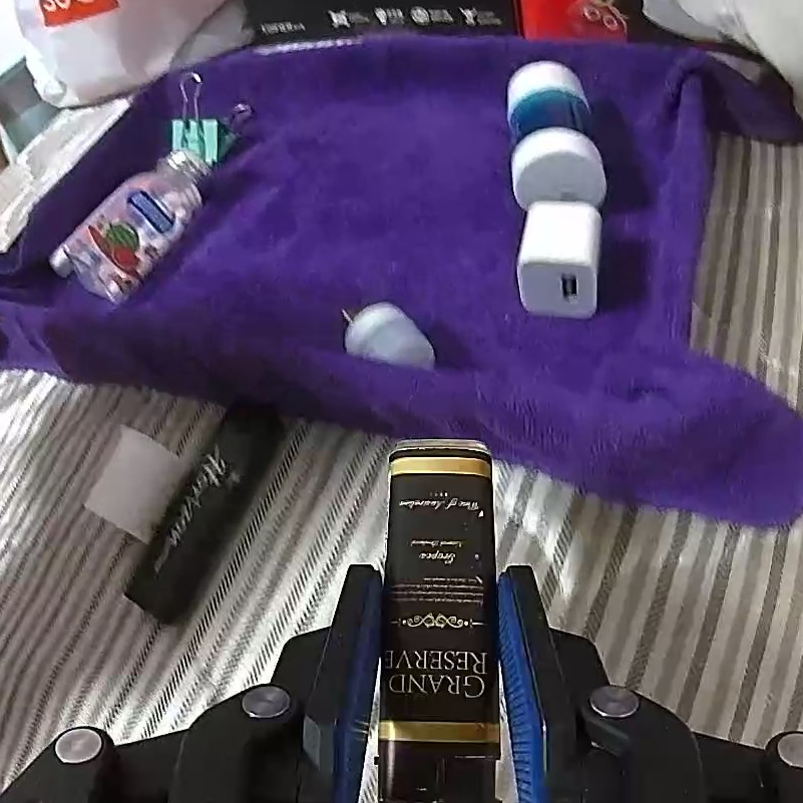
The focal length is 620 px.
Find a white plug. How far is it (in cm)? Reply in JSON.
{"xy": [557, 262], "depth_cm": 19.0}
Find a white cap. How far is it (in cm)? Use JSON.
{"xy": [552, 162], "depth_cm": 20.8}
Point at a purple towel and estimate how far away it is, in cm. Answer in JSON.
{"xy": [368, 185], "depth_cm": 26.7}
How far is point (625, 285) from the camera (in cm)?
21.1
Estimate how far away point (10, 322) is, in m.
0.23
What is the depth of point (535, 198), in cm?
22.3
